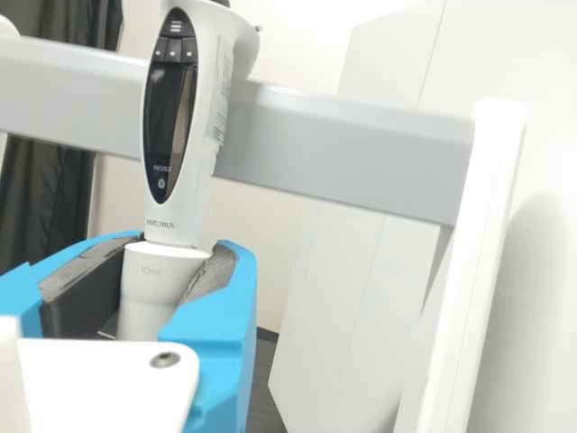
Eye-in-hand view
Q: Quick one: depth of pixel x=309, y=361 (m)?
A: 0.407 metres.
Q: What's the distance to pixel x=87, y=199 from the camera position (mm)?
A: 1087 millimetres.
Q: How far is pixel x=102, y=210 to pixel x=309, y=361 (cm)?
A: 90.9 centimetres.
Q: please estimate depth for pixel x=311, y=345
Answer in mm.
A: 409 millimetres.
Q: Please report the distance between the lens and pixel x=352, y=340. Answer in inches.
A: 13.3 inches.
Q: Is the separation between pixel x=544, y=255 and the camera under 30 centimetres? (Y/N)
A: Y.
